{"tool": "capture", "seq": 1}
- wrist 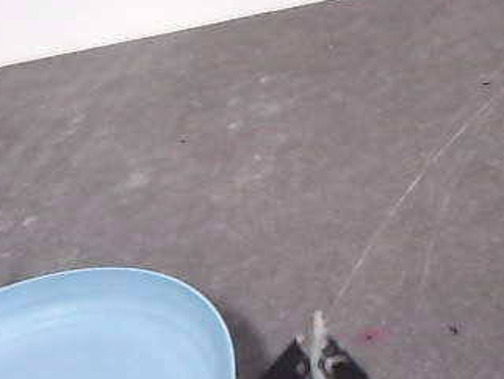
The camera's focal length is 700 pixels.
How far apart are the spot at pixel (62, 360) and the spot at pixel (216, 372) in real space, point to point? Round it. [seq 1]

Around 3 inches.

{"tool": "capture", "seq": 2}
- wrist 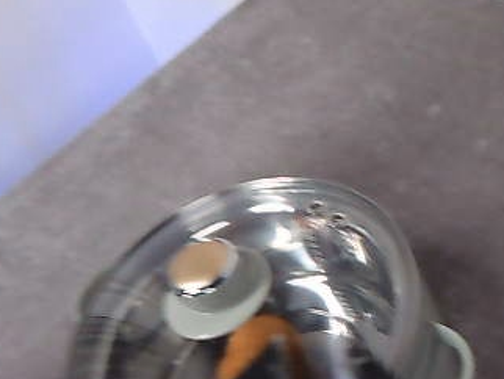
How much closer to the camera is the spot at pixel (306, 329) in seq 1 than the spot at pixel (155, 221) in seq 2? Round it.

18 inches.

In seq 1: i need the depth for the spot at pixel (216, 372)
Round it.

Around 12 inches.

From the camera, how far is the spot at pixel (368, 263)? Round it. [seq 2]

Around 19 inches.

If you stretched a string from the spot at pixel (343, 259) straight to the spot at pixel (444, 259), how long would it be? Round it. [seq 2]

Around 5 inches.

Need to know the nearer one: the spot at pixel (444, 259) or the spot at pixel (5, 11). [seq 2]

The spot at pixel (444, 259).

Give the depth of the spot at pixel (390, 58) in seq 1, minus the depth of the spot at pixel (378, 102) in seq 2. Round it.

-8 inches.

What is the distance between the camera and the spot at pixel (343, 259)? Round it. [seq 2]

Around 20 inches.

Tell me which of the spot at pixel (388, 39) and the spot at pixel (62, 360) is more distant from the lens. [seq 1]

The spot at pixel (388, 39).

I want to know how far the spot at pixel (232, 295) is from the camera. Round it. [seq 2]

Around 16 inches.

